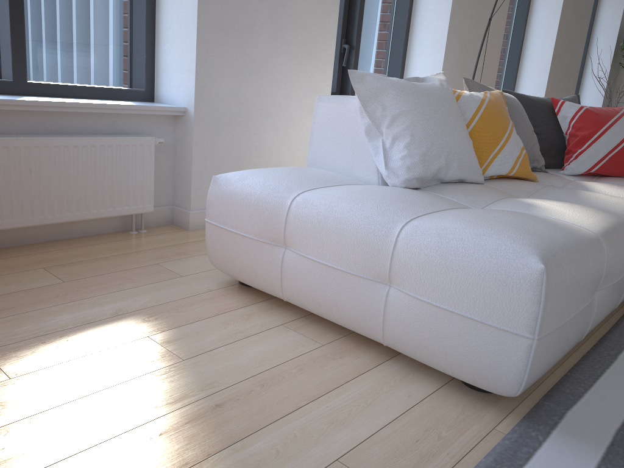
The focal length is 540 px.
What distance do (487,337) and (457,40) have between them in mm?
3492

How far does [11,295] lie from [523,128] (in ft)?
7.59

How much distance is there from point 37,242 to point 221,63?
1179 millimetres

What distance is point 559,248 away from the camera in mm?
1359

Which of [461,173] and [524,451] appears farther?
[461,173]

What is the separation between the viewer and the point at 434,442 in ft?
4.00

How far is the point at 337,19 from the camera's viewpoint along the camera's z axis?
125 inches

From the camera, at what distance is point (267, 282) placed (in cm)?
185

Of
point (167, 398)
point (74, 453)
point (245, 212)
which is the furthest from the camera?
point (245, 212)

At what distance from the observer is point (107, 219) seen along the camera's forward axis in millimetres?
2529

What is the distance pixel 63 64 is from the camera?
2535 mm

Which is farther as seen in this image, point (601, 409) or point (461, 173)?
point (461, 173)

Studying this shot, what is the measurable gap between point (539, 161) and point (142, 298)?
2.05m

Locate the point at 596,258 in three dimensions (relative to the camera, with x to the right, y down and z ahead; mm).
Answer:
(792, 69, 1506)

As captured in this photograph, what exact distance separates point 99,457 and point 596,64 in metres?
8.31

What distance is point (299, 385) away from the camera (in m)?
1.40

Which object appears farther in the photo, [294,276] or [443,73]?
[443,73]

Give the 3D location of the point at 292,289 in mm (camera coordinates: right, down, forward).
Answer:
(-63, 180, 1768)

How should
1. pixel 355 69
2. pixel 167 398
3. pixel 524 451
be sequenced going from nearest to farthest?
1. pixel 524 451
2. pixel 167 398
3. pixel 355 69

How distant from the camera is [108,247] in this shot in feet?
7.67

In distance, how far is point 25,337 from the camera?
151 centimetres

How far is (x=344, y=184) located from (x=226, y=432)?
1.01 m

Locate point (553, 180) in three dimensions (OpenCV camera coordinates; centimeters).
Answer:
(114, -26, 256)
